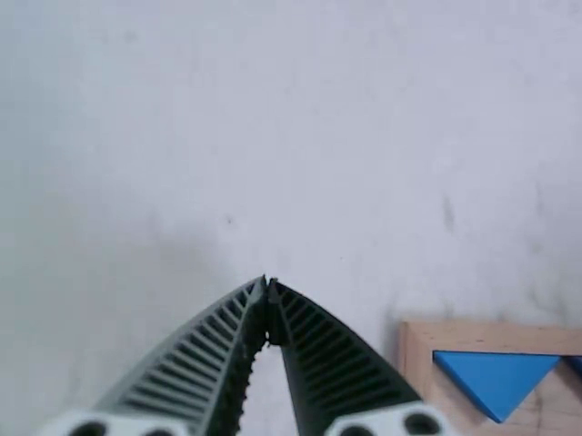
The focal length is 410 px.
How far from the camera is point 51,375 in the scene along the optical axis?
0.496ft

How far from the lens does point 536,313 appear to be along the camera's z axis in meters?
0.16

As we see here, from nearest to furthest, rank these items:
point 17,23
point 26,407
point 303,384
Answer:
point 303,384 < point 26,407 < point 17,23

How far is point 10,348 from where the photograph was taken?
15.2 centimetres

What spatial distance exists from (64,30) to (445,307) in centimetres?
19.1

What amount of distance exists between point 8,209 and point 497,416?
0.20 m

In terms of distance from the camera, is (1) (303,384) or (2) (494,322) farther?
(2) (494,322)

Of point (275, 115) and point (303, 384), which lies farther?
point (275, 115)

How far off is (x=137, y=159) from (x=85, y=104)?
3.1 cm

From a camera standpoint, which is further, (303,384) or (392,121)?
(392,121)

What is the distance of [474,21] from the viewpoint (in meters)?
0.18

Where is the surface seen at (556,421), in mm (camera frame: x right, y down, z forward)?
(101, 77, 155)

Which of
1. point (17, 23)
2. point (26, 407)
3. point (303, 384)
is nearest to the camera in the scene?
point (303, 384)

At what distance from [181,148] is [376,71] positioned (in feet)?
0.28

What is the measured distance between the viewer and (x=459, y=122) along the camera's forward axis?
6.76 inches

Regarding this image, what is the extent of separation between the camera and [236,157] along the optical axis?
165mm

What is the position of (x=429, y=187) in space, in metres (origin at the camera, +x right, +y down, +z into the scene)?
(0.056, -0.013, 0.167)

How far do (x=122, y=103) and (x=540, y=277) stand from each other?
181mm

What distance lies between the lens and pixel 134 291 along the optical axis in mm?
156

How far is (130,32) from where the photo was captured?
17.1 cm

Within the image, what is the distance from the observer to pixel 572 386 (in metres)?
0.16

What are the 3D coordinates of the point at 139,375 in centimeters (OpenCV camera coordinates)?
(-3.2, 3.3, 8.8)

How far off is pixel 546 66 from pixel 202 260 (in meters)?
0.17
